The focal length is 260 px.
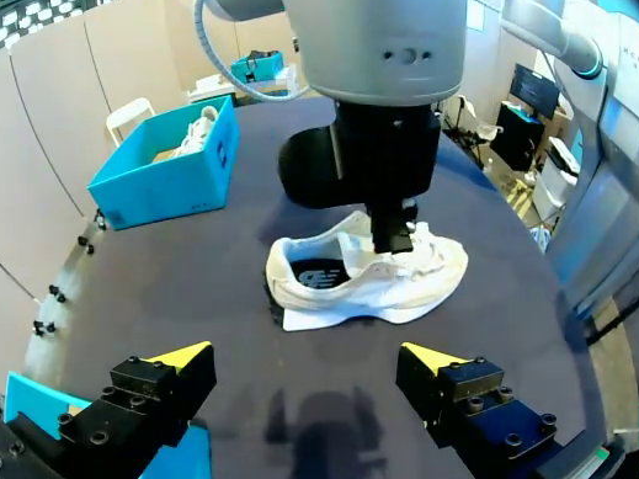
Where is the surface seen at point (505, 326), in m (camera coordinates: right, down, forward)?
(0.290, 0.131, 0.311)

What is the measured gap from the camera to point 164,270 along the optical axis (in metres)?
0.407

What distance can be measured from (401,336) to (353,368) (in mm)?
79

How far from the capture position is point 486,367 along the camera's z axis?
6.6 centimetres

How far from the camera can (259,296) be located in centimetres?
37.2

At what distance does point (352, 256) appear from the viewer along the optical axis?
295 mm

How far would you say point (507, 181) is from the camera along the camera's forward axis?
6.151 ft

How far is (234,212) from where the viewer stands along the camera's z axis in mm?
500

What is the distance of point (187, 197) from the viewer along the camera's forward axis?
470mm

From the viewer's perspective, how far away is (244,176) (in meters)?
0.583

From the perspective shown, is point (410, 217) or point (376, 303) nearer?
point (410, 217)

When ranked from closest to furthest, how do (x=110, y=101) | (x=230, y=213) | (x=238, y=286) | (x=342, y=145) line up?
(x=342, y=145) < (x=238, y=286) < (x=230, y=213) < (x=110, y=101)

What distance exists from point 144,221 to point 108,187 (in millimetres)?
118

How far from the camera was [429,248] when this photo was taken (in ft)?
1.037

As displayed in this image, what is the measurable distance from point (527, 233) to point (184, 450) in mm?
717

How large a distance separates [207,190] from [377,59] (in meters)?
0.450

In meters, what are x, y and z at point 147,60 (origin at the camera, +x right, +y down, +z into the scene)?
(-1.568, -1.695, 1.591)

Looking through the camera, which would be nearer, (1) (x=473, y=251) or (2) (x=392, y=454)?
(2) (x=392, y=454)

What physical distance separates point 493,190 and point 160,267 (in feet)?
2.454

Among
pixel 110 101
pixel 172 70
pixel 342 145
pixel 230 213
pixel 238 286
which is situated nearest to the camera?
pixel 342 145

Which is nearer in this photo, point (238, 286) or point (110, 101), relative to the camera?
point (238, 286)

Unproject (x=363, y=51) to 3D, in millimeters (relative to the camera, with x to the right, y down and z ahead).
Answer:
(20, -79, 88)

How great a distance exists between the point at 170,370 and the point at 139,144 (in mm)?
795
